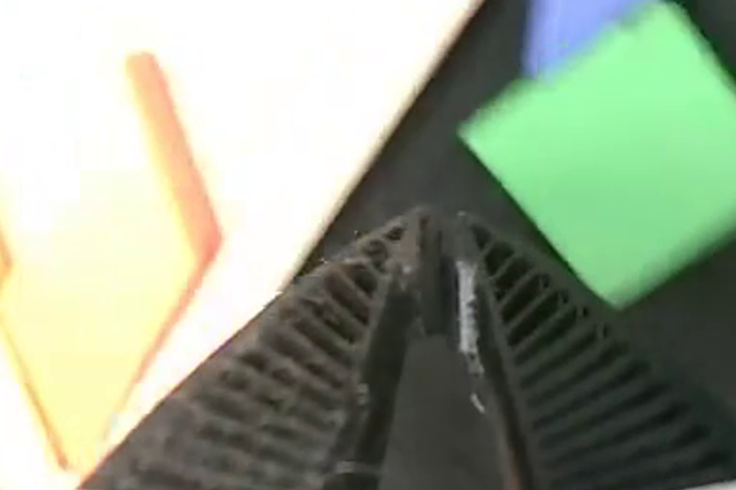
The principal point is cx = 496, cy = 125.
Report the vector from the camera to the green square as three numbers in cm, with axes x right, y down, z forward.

2.1, 0.3, 13.4

